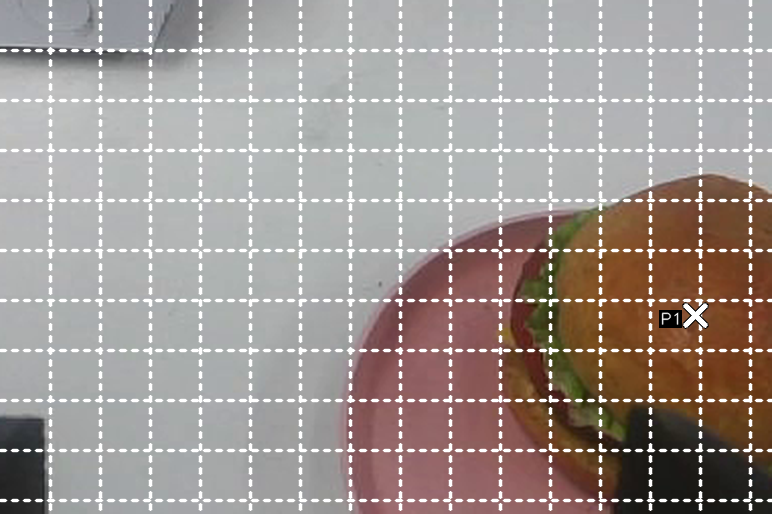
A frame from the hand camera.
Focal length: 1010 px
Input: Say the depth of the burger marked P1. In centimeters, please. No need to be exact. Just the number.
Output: 31
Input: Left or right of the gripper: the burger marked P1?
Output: right
